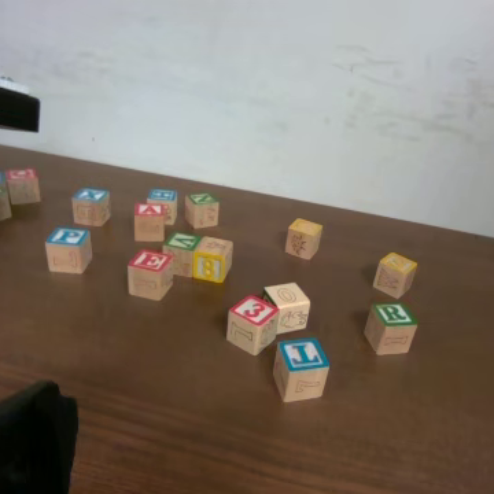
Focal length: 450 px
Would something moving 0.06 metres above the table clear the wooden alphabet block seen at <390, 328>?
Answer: yes
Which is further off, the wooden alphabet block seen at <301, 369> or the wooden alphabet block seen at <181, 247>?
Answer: wooden alphabet block seen at <181, 247>
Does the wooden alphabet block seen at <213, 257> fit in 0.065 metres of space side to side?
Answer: yes
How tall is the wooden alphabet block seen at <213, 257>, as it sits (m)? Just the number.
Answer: 0.032
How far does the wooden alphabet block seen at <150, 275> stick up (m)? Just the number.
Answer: 0.032
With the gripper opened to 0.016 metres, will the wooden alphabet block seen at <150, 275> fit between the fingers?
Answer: no
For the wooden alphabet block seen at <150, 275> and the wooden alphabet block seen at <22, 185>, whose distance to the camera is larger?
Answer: wooden alphabet block seen at <22, 185>
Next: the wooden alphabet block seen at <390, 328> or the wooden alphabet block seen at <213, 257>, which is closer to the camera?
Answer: wooden alphabet block seen at <390, 328>
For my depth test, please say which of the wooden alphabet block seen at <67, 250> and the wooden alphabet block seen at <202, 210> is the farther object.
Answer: wooden alphabet block seen at <202, 210>
